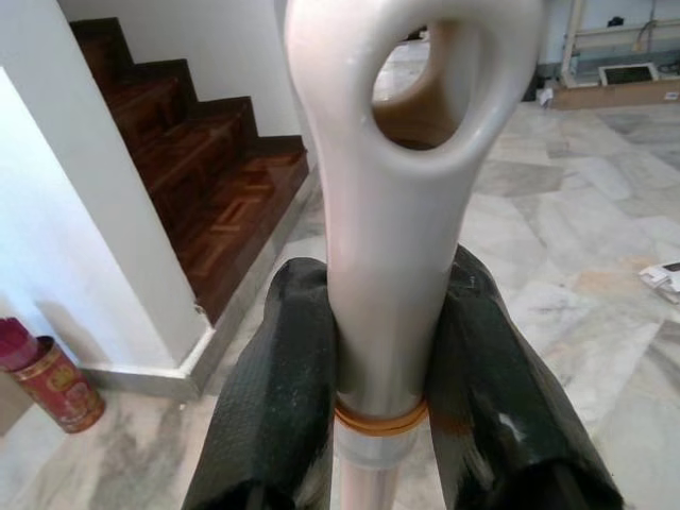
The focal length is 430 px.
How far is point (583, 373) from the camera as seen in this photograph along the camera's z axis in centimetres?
93.7

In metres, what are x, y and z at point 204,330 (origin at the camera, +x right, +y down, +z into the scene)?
(-0.348, 0.189, 1.070)

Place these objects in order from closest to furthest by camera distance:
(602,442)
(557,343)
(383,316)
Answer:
(383,316)
(602,442)
(557,343)

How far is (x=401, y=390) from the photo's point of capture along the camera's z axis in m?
0.08

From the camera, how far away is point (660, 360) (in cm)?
93.5

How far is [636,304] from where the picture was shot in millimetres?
1066

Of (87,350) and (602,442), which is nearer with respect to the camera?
(602,442)

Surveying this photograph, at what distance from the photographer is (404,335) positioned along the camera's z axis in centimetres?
7.4

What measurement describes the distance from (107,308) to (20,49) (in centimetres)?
49.7

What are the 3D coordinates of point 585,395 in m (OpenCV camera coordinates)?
(0.501, 0.294, 0.899)

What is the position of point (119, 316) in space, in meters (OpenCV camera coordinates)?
(-0.478, 0.131, 0.914)

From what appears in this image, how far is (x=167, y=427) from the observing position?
0.99m

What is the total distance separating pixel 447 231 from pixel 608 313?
1.18 metres

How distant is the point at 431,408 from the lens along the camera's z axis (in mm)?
82

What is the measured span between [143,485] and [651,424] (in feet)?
3.37

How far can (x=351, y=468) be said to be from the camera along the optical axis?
109 millimetres

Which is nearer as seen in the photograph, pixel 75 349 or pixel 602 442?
pixel 602 442

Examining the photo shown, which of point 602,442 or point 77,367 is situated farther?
point 77,367

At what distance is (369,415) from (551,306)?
1.14m

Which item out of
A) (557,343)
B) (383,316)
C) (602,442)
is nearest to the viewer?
(383,316)

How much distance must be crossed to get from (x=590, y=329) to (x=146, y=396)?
109.1 centimetres

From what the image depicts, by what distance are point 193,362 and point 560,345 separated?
2.797ft

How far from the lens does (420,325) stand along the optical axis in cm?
7.3
